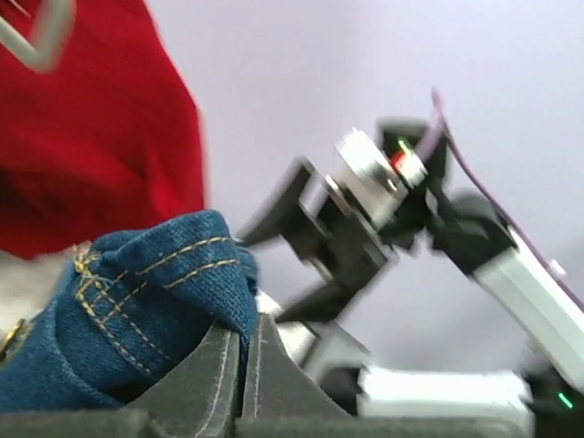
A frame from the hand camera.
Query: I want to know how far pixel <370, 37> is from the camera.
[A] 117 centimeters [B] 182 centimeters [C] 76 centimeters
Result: [C] 76 centimeters
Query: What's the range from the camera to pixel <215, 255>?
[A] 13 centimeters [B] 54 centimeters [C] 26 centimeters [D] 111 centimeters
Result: [A] 13 centimeters
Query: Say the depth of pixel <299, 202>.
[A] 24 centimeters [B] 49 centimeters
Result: [B] 49 centimeters
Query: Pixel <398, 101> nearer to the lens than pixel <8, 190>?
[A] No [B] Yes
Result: [A] No
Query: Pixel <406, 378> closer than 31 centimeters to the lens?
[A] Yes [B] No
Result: [B] No
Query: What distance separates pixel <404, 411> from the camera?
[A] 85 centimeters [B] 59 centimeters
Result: [B] 59 centimeters
